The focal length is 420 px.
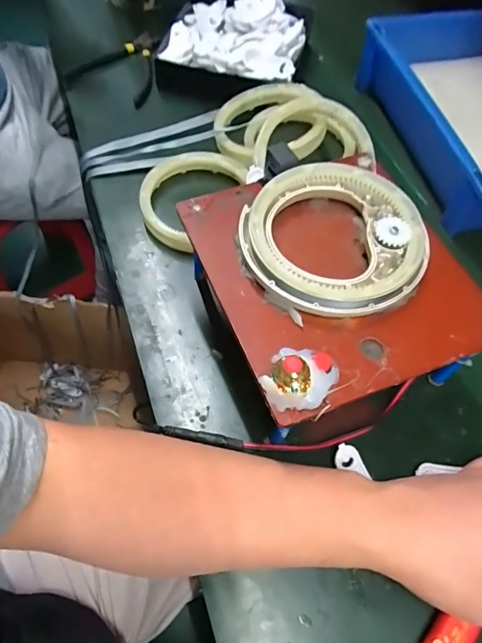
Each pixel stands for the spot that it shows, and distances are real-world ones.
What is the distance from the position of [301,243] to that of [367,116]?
33.0cm

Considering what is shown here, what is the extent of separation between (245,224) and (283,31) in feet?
1.273

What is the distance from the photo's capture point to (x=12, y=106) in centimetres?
76.6

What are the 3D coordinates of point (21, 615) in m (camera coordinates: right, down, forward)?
(-0.194, 0.261, 0.343)

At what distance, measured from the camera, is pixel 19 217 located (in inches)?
31.75

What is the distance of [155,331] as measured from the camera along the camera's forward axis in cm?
38.6

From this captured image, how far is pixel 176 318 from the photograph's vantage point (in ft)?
1.296

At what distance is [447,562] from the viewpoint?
9.32 inches

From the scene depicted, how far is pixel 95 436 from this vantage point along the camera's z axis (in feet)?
0.918

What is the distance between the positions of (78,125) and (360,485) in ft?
1.982

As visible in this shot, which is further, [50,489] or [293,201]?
[293,201]

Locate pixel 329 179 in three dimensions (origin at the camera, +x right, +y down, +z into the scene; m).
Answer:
(0.068, -0.108, 0.348)

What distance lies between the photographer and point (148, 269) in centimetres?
42.2

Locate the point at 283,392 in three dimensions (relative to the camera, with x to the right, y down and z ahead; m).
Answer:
(0.026, 0.045, 0.260)

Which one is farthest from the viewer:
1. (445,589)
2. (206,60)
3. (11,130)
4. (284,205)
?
(11,130)

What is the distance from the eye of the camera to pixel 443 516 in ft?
0.813

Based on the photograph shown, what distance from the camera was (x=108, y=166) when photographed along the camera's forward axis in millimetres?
485

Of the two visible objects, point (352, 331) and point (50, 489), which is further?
point (352, 331)

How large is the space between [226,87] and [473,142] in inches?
12.80

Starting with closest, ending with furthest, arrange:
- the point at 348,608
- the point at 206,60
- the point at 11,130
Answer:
the point at 348,608 → the point at 206,60 → the point at 11,130

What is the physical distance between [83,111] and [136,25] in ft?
0.608

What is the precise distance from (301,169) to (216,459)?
0.227 metres

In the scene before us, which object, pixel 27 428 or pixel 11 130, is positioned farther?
pixel 11 130
